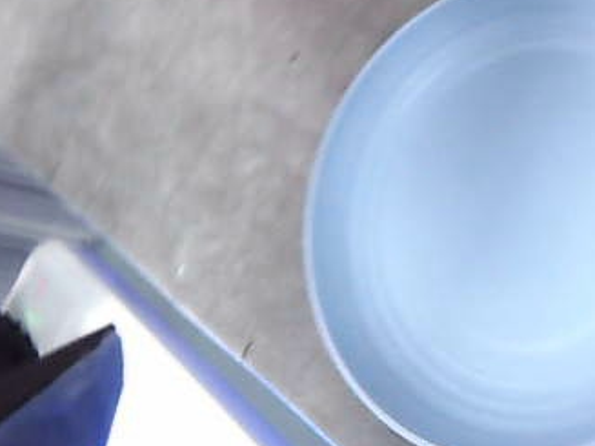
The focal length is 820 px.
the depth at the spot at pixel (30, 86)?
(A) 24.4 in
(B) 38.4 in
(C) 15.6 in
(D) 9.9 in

(A) 24.4 in

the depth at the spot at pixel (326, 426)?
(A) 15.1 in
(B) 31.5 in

(A) 15.1 in

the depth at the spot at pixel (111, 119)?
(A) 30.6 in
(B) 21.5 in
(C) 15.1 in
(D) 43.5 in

(B) 21.5 in

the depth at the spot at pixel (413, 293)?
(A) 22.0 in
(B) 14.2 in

(B) 14.2 in

